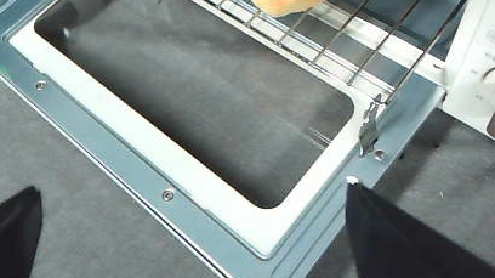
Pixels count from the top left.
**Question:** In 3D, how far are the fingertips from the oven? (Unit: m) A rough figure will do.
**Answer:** 0.26

